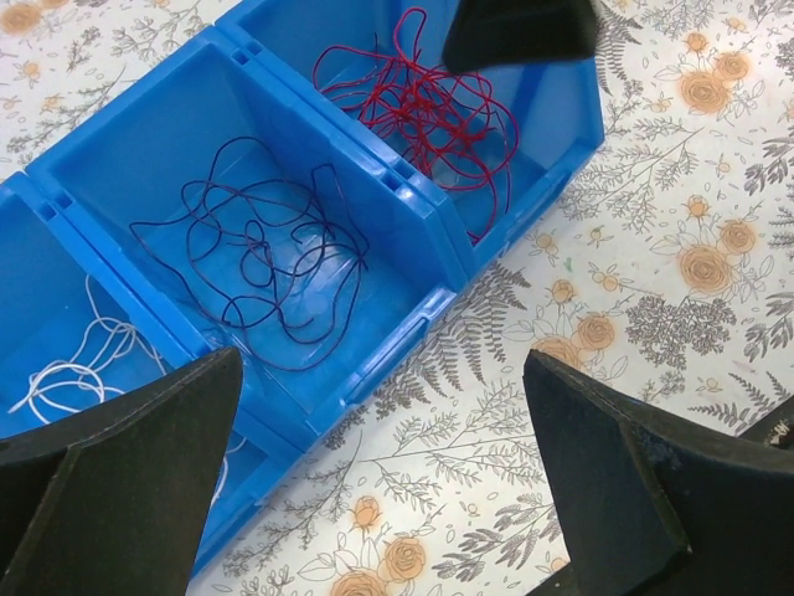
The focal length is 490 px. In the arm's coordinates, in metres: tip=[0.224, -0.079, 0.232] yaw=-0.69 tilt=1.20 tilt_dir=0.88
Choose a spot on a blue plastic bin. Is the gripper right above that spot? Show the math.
Blue plastic bin: at (47, 313)
Going straight down, the gripper lands at: (387, 422)
Offset right in the image: about -0.260 m
Offset up in the image: about 0.078 m
Image right, in the arm's axes = (cos(yaw), sin(yaw)) = (cos(-0.69), sin(-0.69)) = (0.771, -0.637)
Image up, in the arm's axes = (-sin(yaw), cos(yaw)) = (0.637, 0.771)
Move = offset right * image right + offset up * image up = -0.260 * (0.771, -0.637) + 0.078 * (0.637, 0.771) = (-0.151, 0.226) m
New position = tip + move = (0.224, -0.079) + (-0.151, 0.226) = (0.073, 0.147) m
Distance to move = sqrt((-0.151)^2 + 0.226^2) = 0.272 m
Lined up (within 0.02 m)? 0.272 >= 0.02, so no
